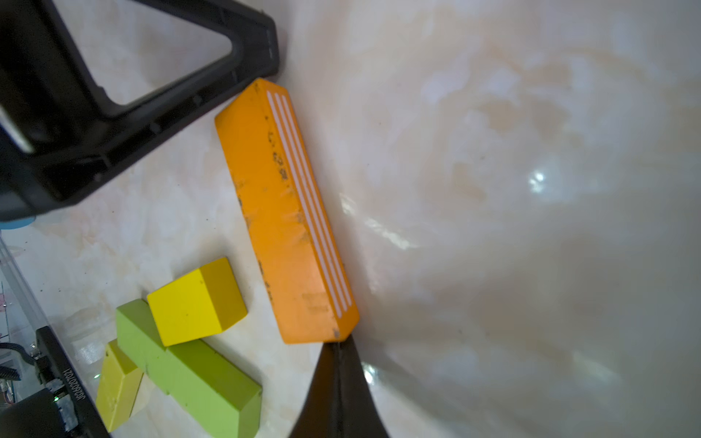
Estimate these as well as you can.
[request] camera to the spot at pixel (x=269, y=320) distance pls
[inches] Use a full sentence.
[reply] From where the picture was taken, the spot at pixel (x=269, y=320) is about 4.6 in away.
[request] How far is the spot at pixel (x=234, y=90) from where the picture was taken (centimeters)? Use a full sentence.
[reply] The distance between the lens and the spot at pixel (x=234, y=90) is 8.3 cm.
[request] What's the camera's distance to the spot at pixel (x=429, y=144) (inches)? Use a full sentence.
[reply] In this image, the depth of the spot at pixel (x=429, y=144) is roughly 2.9 in.
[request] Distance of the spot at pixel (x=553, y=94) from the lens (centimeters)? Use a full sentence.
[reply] The estimated depth of the spot at pixel (x=553, y=94) from the camera is 6.0 cm.
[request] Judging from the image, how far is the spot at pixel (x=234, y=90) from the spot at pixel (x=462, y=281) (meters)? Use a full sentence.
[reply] From the spot at pixel (x=234, y=90) to the spot at pixel (x=462, y=281) it is 0.094 m.
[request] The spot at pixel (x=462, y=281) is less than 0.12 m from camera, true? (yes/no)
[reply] yes
